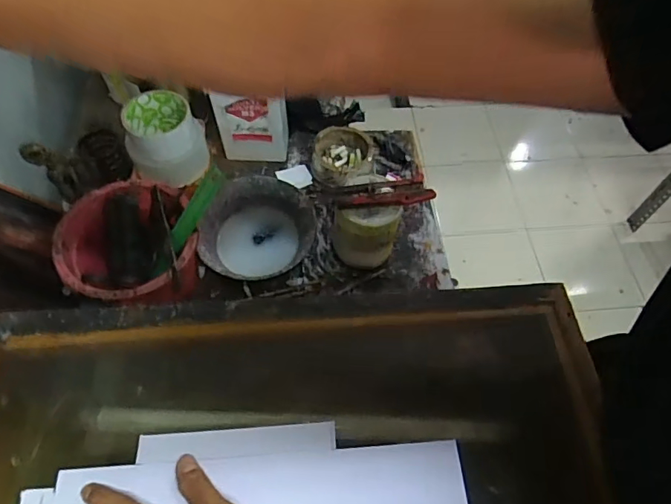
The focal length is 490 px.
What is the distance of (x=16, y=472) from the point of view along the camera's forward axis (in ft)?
1.698

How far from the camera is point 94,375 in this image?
552 mm

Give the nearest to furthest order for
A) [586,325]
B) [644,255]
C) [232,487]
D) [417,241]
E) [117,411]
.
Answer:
[232,487] < [117,411] < [417,241] < [586,325] < [644,255]

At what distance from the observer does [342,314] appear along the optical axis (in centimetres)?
49.2

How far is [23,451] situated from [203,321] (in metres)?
0.254

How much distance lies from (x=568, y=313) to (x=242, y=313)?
0.334 metres

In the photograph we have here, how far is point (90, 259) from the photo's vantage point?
587 mm

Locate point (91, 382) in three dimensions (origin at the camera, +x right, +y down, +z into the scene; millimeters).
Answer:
(-270, 144, 550)

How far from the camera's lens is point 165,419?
506 mm

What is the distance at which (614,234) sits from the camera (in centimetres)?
170.7

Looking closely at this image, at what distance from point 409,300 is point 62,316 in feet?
1.101

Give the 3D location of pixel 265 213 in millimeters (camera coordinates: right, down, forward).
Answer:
(-98, -54, 690)

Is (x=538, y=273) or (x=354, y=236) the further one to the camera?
(x=538, y=273)

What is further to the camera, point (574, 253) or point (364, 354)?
point (574, 253)

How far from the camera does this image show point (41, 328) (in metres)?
0.458

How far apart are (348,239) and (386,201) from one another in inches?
2.91

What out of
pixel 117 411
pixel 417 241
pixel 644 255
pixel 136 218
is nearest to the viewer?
pixel 117 411

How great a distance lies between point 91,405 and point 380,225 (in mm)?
383

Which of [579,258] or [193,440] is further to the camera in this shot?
[579,258]

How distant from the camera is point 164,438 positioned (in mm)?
422

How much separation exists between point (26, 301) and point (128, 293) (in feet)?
0.457

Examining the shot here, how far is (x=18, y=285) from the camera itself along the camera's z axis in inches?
22.02

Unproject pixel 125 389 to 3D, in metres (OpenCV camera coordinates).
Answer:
(-0.239, 0.157, 0.566)
